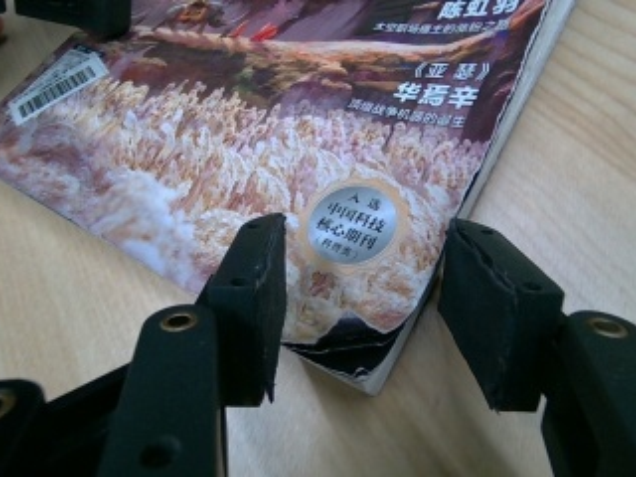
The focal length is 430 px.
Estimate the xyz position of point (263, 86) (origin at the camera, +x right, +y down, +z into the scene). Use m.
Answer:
(-0.019, -0.055, 0.156)

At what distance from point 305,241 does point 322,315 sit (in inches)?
0.71

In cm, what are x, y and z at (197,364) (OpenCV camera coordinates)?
(-1.6, 1.7, 5.9)

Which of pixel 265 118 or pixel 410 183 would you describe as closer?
pixel 410 183

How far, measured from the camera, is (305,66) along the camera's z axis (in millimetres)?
153

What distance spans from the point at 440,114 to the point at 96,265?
0.372ft

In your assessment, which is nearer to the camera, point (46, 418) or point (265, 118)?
point (46, 418)

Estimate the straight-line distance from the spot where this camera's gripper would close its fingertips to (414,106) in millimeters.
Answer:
44

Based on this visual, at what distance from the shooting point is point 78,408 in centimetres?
6.4

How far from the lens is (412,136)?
10.7 cm

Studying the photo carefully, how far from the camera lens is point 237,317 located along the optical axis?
7.2 cm

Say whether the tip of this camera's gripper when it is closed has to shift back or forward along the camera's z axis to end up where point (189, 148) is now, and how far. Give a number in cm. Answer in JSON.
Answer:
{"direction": "forward", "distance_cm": 3.2}

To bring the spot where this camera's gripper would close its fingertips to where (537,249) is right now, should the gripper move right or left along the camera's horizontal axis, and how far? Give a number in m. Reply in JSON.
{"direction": "right", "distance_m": 0.045}

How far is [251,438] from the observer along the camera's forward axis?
10.5 centimetres

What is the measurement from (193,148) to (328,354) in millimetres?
82

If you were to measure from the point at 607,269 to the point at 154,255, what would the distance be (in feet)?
0.40

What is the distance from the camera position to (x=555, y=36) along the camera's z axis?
0.452 feet

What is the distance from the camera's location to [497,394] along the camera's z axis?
0.07m

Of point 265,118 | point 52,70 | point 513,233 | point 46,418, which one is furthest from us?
point 52,70

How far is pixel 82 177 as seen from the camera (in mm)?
157

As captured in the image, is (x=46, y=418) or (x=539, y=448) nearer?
(x=46, y=418)

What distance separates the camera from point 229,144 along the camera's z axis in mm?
138

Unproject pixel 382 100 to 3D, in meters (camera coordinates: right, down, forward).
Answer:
(0.019, -0.040, 0.125)

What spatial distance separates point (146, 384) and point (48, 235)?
118 millimetres

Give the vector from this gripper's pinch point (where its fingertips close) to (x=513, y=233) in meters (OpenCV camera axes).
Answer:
(0.041, -0.008, 0.002)

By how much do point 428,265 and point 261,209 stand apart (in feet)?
0.15

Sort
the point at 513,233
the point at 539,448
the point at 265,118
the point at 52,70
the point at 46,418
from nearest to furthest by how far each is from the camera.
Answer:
the point at 46,418, the point at 539,448, the point at 513,233, the point at 265,118, the point at 52,70
